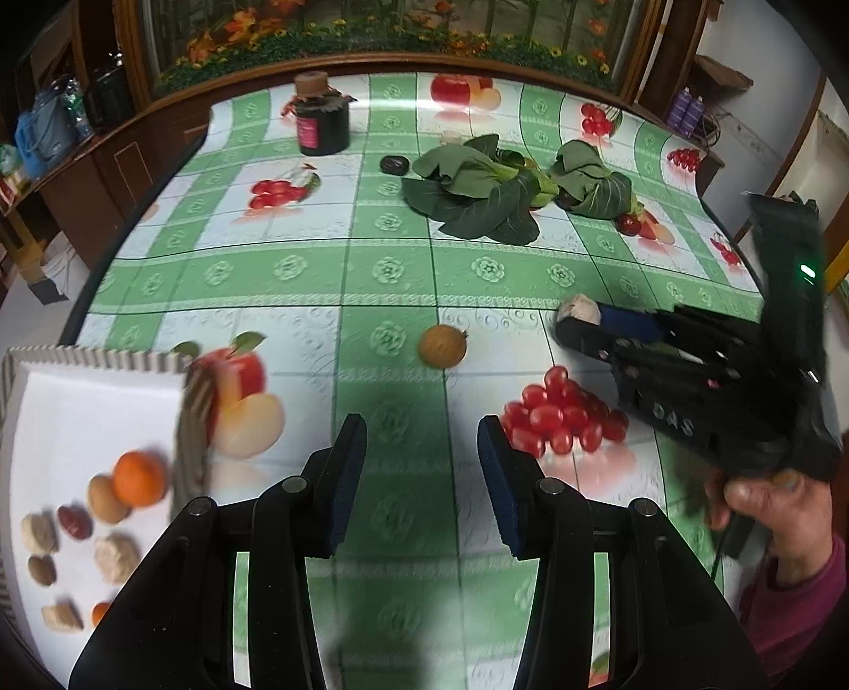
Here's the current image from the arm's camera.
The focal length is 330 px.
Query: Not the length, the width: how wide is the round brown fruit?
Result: 0.025 meters
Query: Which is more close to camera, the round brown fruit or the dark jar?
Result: the round brown fruit
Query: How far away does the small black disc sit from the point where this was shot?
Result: 0.264 meters
